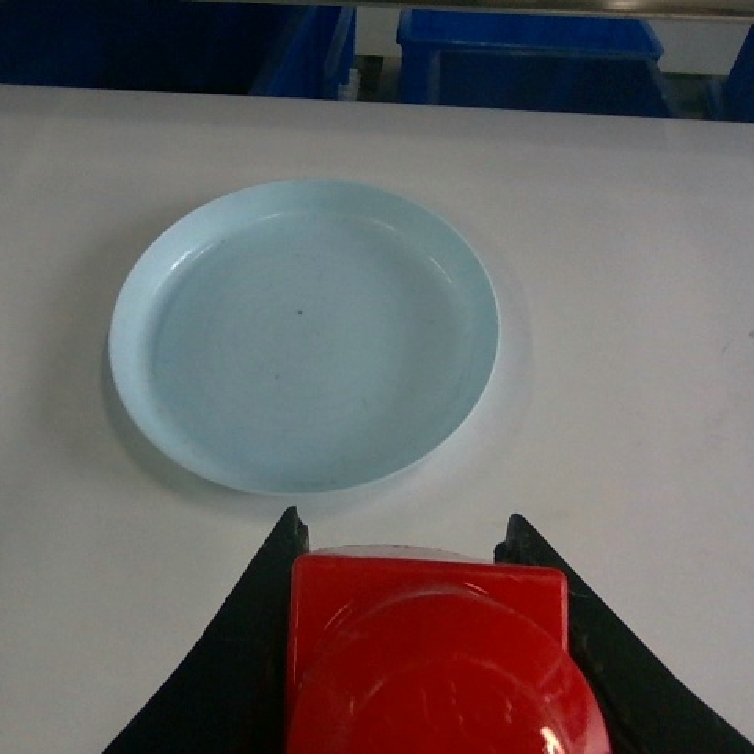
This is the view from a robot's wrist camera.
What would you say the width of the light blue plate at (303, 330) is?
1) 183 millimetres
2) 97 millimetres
1)
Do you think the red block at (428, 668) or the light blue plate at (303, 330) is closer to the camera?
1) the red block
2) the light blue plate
1)
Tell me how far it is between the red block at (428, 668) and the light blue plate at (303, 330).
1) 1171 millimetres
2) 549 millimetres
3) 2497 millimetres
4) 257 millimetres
4)
